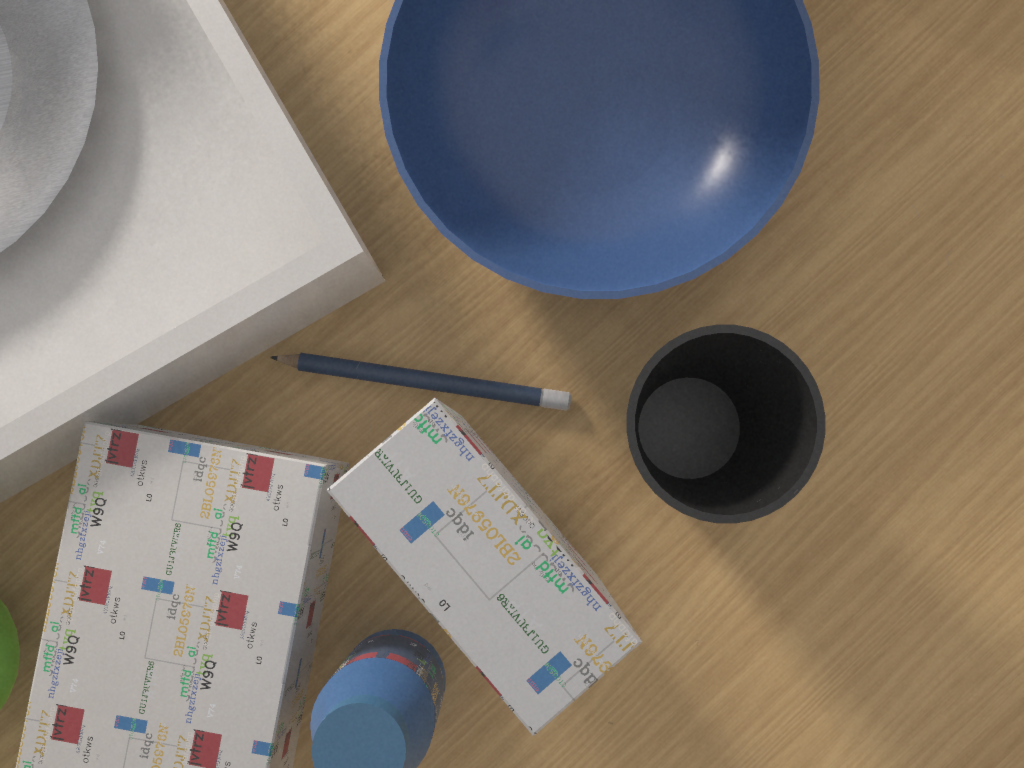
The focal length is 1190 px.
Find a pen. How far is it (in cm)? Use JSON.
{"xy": [427, 380], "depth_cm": 49.0}
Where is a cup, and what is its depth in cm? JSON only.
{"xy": [725, 424], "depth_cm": 49.3}
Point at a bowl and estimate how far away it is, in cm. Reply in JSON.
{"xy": [599, 131], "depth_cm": 50.0}
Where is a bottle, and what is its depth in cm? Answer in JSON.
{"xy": [379, 704], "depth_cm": 38.2}
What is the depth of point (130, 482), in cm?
43.2
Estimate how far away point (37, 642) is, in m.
0.49
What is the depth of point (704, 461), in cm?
49.2
